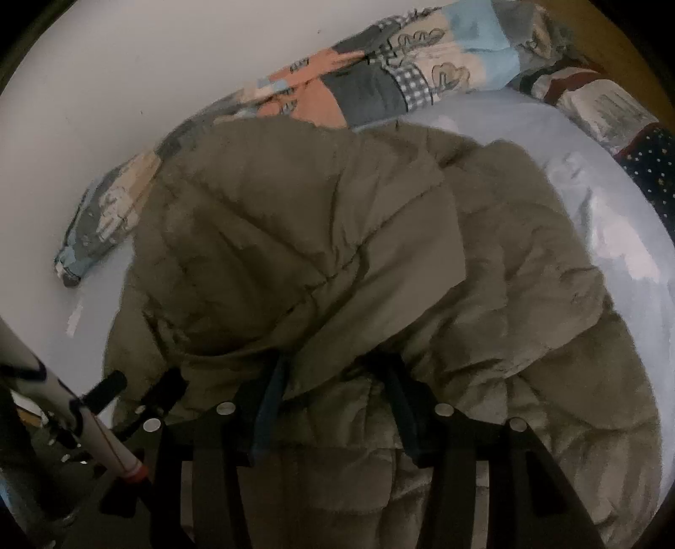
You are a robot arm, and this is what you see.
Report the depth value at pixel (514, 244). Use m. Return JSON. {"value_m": 0.143}
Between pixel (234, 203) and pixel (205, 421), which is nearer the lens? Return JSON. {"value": "pixel (205, 421)"}
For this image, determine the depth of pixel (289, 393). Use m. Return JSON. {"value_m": 0.119}
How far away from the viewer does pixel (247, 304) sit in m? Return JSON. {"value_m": 0.132}
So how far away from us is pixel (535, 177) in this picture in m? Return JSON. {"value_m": 0.158}
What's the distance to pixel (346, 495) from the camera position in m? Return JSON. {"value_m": 0.115}
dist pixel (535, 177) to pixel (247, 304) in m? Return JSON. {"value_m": 0.250}
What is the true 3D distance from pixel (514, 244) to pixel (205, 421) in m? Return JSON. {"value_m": 0.196}
